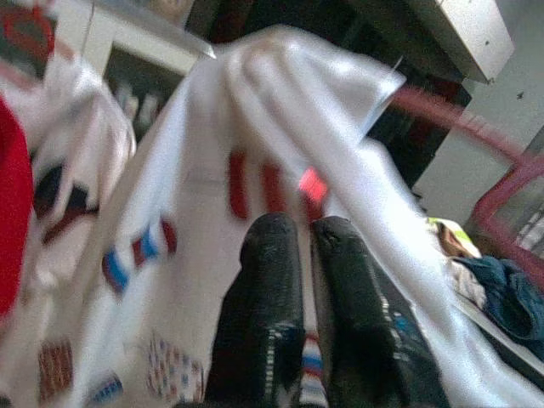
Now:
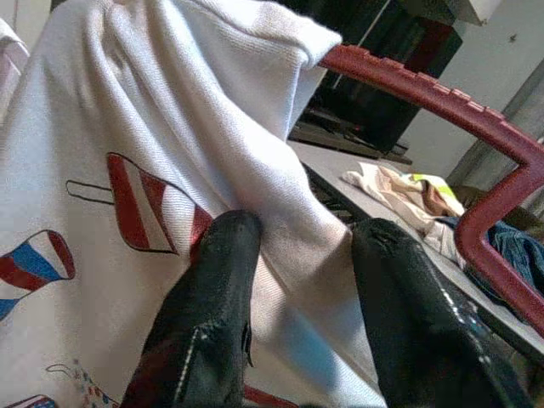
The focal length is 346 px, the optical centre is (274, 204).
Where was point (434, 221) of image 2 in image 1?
[451, 261]
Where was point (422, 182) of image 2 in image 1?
[438, 224]
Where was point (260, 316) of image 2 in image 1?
hidden
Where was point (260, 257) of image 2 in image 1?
hidden
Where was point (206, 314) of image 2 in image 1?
on the gripper
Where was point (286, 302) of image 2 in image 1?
hidden
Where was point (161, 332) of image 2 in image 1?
on the gripper
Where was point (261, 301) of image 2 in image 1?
hidden
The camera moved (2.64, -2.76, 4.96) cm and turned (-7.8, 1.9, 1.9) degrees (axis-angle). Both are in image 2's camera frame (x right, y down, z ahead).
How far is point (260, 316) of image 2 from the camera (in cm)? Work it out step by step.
Match in image 1: hidden, so can't triangulate
Depth ~ 10.2 cm
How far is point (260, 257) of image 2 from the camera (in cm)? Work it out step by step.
Match in image 1: hidden, so can't triangulate
Depth ~ 10.5 cm
